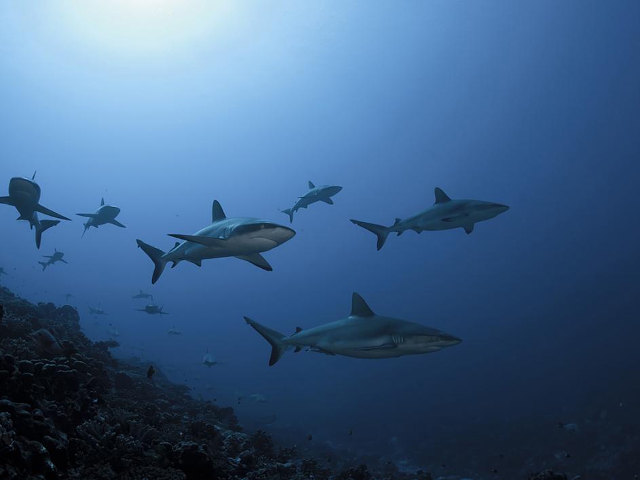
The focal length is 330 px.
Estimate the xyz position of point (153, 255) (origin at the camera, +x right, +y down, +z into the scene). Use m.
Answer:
(-3.79, 0.36, 7.25)

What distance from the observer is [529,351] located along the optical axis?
59.2 m

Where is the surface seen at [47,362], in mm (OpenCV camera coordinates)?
(-4837, 2169, 5577)

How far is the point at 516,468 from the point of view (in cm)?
1777

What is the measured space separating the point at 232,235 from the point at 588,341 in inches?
2796

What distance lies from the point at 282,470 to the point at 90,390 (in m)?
4.38

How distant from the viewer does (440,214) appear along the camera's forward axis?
8861 millimetres

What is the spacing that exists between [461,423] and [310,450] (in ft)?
48.9

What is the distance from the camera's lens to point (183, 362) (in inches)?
3081

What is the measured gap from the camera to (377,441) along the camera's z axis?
2545cm

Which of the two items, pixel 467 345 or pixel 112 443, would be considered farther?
pixel 467 345

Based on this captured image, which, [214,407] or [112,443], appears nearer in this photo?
[112,443]

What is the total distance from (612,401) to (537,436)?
916 centimetres

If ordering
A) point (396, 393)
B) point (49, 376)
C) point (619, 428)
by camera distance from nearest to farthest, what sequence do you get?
point (49, 376), point (619, 428), point (396, 393)

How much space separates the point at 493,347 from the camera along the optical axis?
225ft

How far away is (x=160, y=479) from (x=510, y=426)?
2866cm

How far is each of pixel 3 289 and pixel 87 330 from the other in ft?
247

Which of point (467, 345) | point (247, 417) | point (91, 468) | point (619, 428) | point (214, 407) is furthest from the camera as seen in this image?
point (467, 345)

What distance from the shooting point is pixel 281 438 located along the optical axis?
22116mm

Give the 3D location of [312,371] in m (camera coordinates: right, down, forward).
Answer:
(-1.91, 30.66, 76.43)

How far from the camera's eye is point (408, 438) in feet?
84.1

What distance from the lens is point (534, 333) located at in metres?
72.3

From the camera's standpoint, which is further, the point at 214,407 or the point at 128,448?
the point at 214,407
